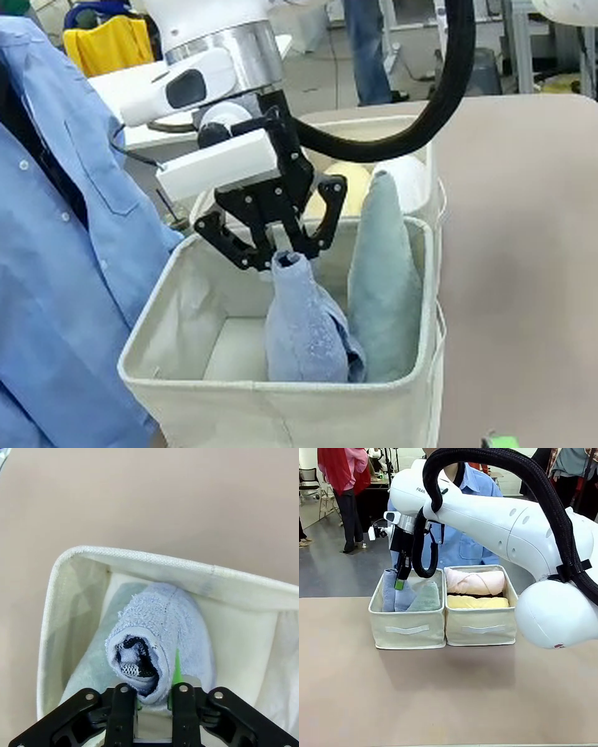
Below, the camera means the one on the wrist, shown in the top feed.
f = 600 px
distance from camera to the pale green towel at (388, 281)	54.0 cm
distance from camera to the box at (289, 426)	50.2 cm
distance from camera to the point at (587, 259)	69.5 cm
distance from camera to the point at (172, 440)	56.4 cm
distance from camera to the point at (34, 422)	68.5 cm
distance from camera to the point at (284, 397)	47.2 cm
